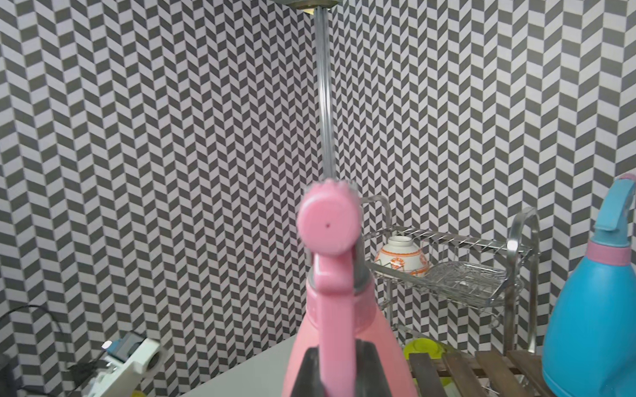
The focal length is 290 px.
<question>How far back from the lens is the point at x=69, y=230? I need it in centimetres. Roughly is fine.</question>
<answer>55</answer>
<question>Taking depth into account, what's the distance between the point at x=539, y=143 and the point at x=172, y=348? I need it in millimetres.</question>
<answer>874</answer>
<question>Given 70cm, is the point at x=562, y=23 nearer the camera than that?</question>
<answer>Yes</answer>
